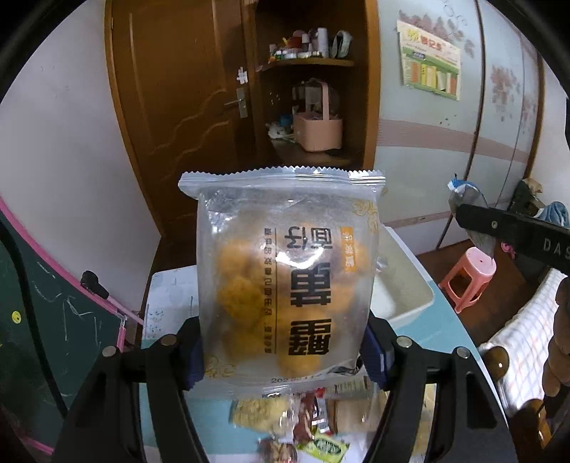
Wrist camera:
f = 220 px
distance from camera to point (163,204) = 139.7 cm
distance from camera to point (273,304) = 7.3 cm
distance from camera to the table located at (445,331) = 32.4 cm
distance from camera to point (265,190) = 7.9 cm
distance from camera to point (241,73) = 95.2 cm
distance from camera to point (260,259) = 7.3 cm
